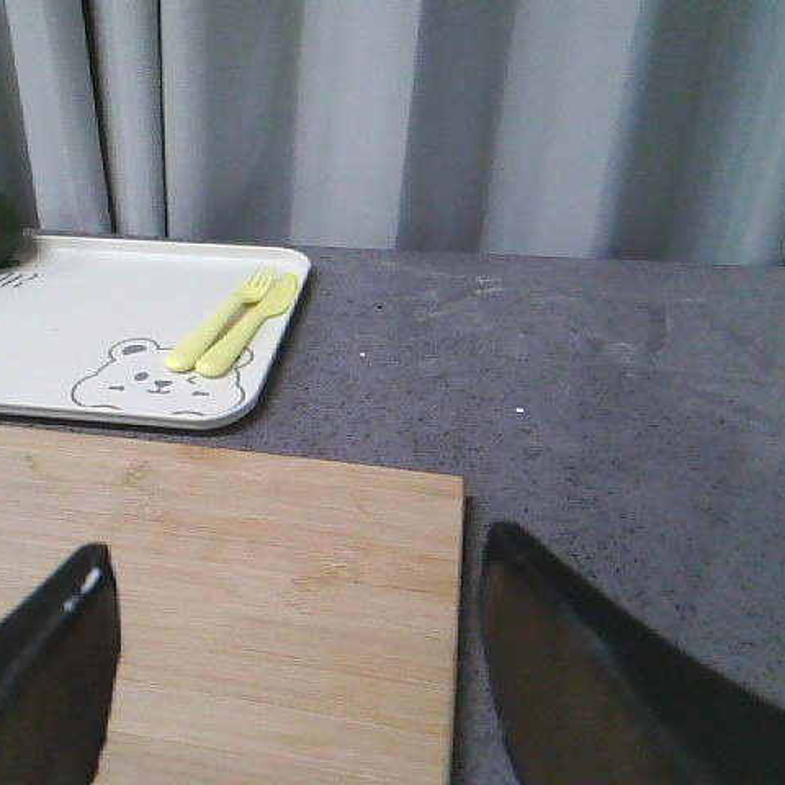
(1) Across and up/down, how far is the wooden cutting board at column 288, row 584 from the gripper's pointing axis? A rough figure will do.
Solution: 5 mm to the left, 144 mm down
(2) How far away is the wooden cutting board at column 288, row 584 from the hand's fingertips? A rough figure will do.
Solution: 251 mm
